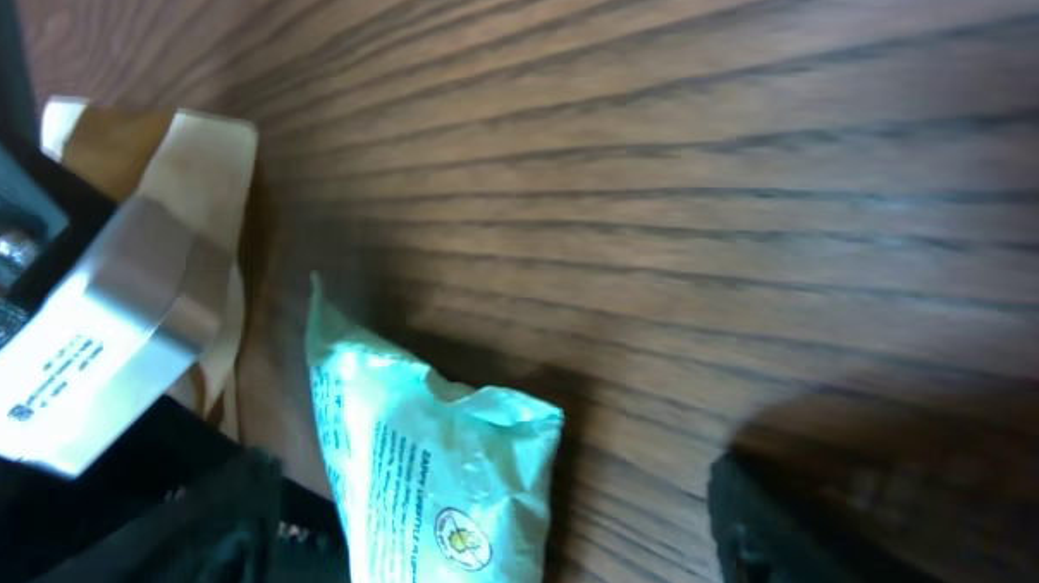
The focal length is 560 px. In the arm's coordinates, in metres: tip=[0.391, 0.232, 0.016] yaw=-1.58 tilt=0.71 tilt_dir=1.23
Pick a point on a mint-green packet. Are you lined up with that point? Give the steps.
Mint-green packet: at (437, 447)
Spot straight below the gripper: (523, 470)
Gap right in the picture ≈ -0.018 m
Gap up in the picture ≈ 0.000 m
Picture right, in the arm's axes = (cos(yaw), sin(yaw)) = (cos(-1.58), sin(-1.58)) = (-0.009, -1.000)
Picture up, in the arm's axes = (-sin(yaw), cos(yaw)) = (1.000, -0.009)
Move = gap right · picture right + gap up · picture up = -0.018 · (-0.009, -1.000) + 0.000 · (1.000, -0.009) = (0.000, 0.018) m
New position = tip + move = (0.391, 0.232) + (0.000, 0.018) = (0.391, 0.250) m
Length of the move = √(0.000² + 0.018²) = 0.018 m
Lined up (within 0.02 m)? 0.018 < 0.02, so yes
